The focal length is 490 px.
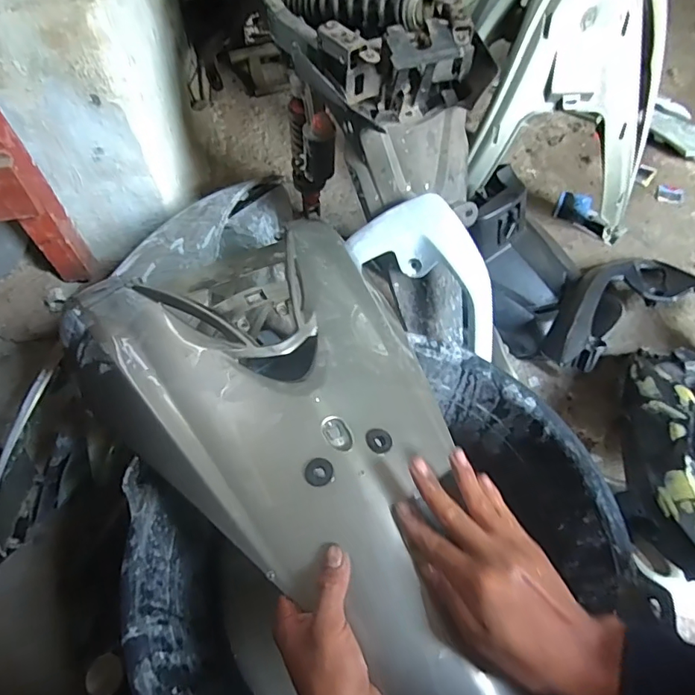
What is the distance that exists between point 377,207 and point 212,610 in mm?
543

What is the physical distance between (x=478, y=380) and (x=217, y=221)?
452mm

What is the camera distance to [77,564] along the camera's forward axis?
0.66m

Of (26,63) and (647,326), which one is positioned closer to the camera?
(26,63)

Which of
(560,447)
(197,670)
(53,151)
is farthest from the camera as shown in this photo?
(53,151)

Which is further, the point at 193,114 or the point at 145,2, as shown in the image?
the point at 193,114

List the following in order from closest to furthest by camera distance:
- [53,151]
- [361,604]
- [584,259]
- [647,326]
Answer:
[361,604] → [53,151] → [647,326] → [584,259]

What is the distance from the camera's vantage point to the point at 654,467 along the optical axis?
0.62m

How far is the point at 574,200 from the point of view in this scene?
105.2 centimetres

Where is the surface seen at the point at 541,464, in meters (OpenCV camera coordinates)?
(0.210, 0.128, 0.557)

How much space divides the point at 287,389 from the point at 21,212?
1.833ft

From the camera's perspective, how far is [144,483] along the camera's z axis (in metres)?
0.47

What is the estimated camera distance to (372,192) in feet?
2.24

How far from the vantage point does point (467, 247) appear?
26.51 inches

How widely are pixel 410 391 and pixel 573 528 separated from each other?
0.722 feet

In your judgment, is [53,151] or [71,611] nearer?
[71,611]

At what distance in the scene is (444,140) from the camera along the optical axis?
673 millimetres

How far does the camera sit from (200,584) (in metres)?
0.53

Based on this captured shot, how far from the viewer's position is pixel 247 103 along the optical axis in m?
1.20

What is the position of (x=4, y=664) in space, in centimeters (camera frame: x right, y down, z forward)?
(-44.0, 40.4, 61.6)

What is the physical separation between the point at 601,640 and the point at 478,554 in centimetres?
8.5

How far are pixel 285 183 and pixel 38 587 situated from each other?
82.5 cm

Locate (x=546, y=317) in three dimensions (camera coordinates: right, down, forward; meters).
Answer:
(0.338, -0.052, 0.864)
